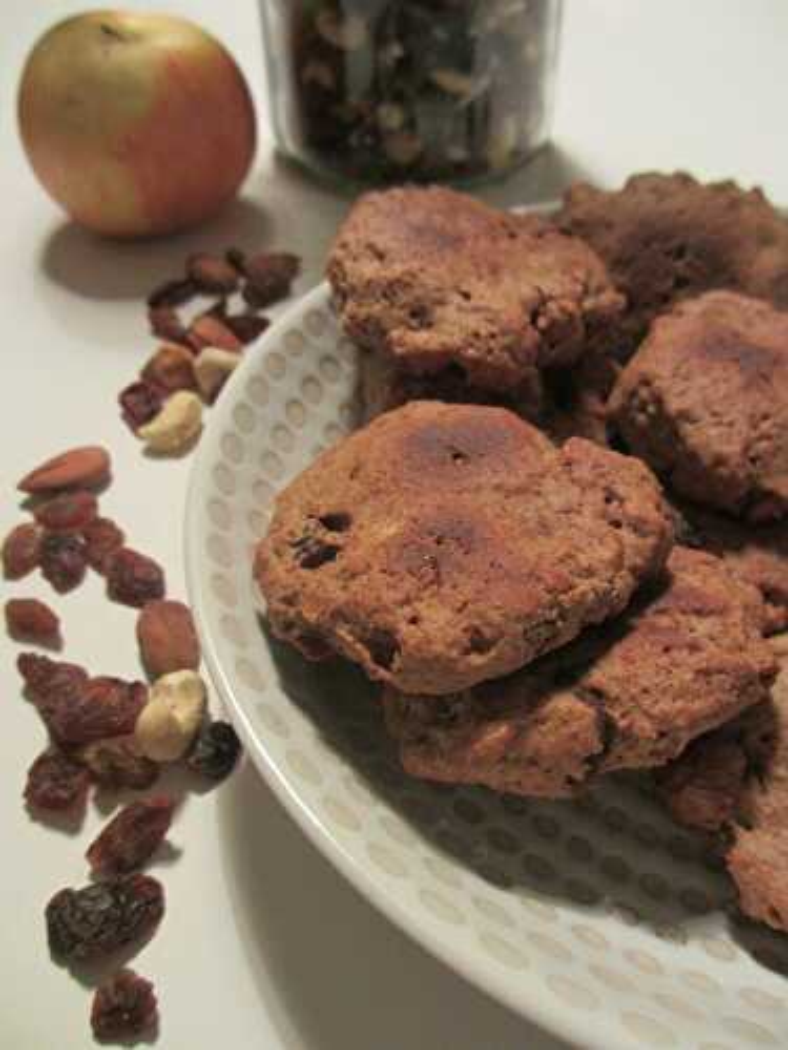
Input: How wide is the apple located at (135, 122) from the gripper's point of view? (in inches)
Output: 2.4 in
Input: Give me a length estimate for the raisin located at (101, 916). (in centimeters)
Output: 2.2 cm
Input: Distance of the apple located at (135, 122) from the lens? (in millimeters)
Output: 411 mm
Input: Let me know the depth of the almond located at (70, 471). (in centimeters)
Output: 37.1 cm
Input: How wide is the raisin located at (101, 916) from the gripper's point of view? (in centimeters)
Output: 1.2 cm
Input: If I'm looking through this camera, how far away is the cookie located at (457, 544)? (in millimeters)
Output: 283 mm
